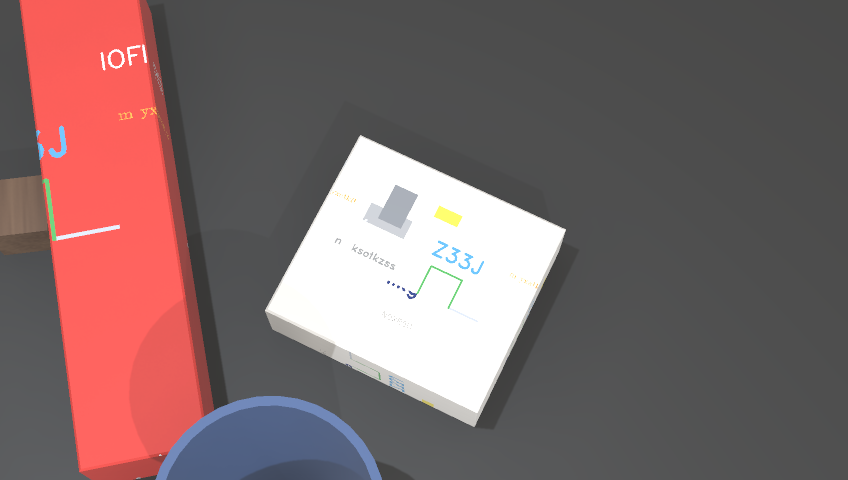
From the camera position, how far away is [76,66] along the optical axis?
52.1 centimetres

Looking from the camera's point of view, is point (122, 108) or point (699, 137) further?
point (699, 137)

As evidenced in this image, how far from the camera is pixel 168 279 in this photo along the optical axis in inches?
19.52

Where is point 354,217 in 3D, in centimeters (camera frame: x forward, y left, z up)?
(51.1, 2.6, 0.8)

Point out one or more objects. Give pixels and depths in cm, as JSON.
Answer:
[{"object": "block", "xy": [23, 216], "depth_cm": 51.8}]

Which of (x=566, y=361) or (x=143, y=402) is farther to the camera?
(x=566, y=361)

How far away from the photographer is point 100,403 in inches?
18.98

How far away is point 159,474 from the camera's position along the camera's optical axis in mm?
415

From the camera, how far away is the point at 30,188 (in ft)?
1.710

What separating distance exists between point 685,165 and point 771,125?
0.039m

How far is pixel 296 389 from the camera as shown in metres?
0.521

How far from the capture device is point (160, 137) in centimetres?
51.3

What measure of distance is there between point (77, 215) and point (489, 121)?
0.165 metres

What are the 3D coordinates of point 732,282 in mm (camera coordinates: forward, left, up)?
(534, -119, -16)

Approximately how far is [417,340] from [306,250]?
2.08 inches

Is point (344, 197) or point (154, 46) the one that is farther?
point (154, 46)

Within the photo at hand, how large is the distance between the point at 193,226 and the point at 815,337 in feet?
0.795

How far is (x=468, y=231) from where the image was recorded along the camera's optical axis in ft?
1.672
